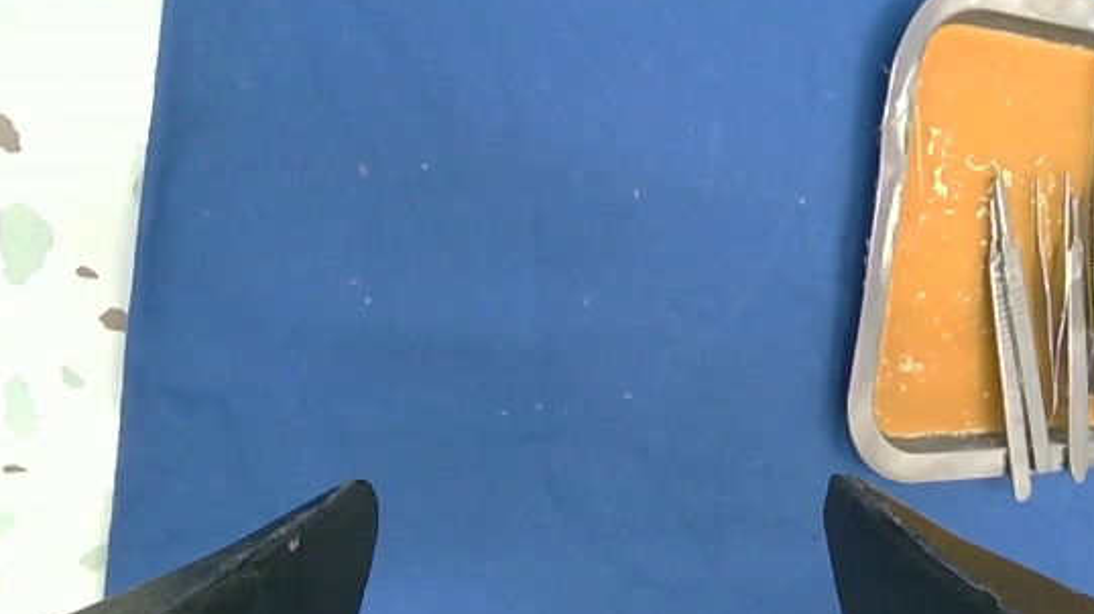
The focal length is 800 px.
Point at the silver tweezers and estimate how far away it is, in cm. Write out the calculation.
Position in the image: (1013, 330)
Endpoints: (999, 179), (1031, 468)
Size in the image = √((1031 − 999)² + (468 − 179)²) = 291 px
Physical size ≈ 12.3 cm
Distance = focal length × physical size ÷ size in the image = 800 × 12.3 ÷ 291 = 33.8 cm
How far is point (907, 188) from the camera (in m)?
0.29
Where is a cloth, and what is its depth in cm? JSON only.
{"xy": [507, 181], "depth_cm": 24.8}
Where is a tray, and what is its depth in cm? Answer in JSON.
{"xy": [1031, 9], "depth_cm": 28.4}
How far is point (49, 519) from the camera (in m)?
0.23
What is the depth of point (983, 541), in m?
0.35
